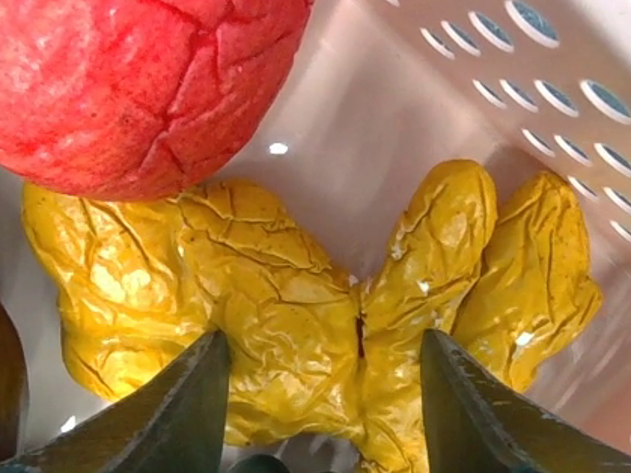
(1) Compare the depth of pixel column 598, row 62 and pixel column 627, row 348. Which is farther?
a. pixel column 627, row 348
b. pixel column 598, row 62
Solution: a
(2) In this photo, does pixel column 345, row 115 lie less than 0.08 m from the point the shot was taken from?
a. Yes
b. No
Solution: b
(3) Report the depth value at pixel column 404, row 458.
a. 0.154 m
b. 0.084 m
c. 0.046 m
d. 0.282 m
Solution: a
